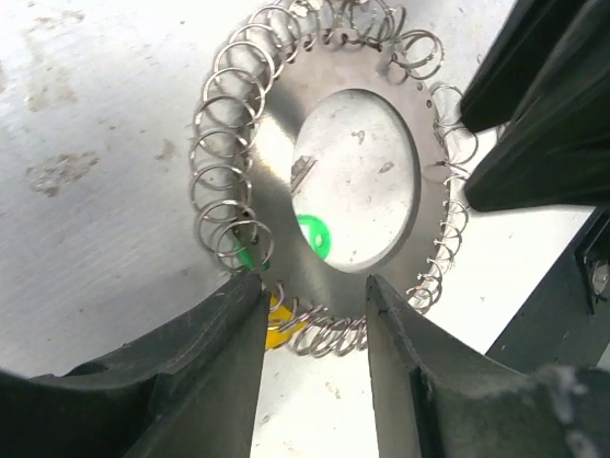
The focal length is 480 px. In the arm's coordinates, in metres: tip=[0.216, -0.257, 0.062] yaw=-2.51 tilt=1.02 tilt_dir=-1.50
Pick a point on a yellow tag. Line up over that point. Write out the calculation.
Yellow tag: pixel (282, 315)
Going straight down, the gripper lands at: (232, 261)
Error right in the image ≈ 0.019 m
Error up in the image ≈ -0.024 m
Image right, in the arm's axes = (cos(yaw), sin(yaw)) = (cos(-2.51), sin(-2.51)) = (-0.807, -0.590)
Image up, in the arm's axes = (-sin(yaw), cos(yaw)) = (0.590, -0.807)
Move = error right × image right + error up × image up = 0.019 × (-0.807, -0.590) + (-0.024) × (0.590, -0.807) = (-0.029, 0.008) m
Target = tip + move = (0.216, -0.257) + (-0.029, 0.008) = (0.187, -0.249) m
Length of the move = √((-0.029)² + 0.008²) = 0.030 m
Lined up before the move (within 0.02 m)? 0.030 ≥ 0.02, so no
